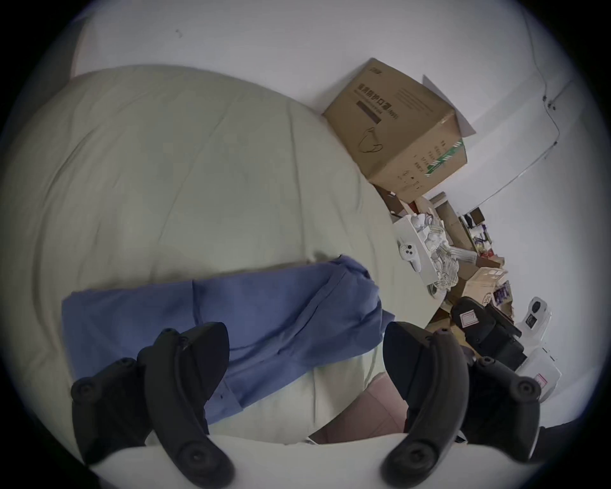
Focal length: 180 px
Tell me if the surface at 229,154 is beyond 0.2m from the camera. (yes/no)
Yes.
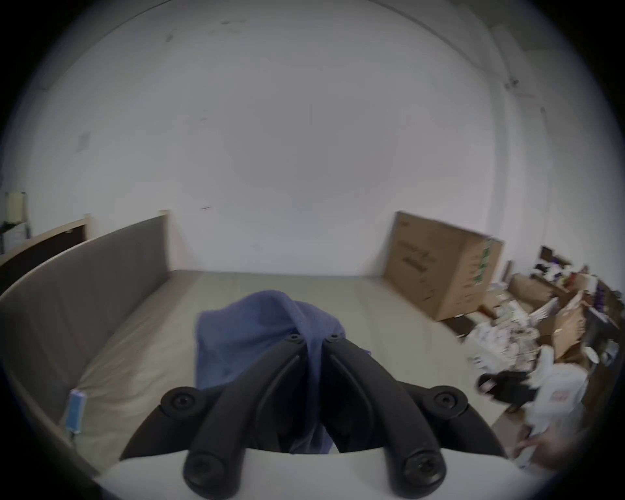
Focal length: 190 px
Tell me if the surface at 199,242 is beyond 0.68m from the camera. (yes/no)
Yes.
